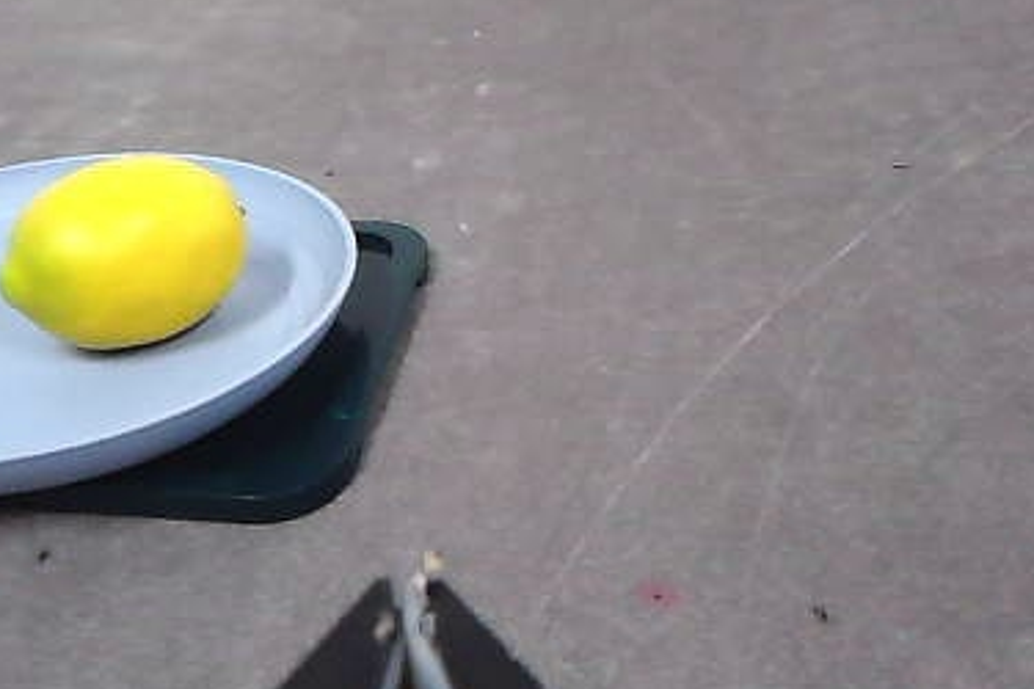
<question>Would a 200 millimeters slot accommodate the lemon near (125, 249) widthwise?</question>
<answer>Yes.</answer>
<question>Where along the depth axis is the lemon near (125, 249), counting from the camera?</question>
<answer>The camera is 360 millimeters from the lemon near (125, 249).</answer>
